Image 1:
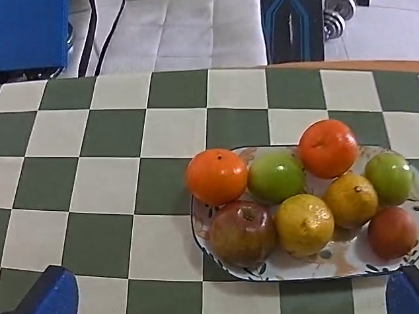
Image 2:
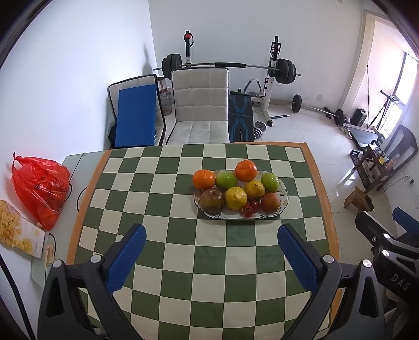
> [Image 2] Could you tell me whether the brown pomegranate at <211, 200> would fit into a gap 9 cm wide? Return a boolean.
True
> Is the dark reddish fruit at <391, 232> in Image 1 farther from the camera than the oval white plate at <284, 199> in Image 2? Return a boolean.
False
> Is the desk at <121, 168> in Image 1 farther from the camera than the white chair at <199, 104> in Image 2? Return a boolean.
False
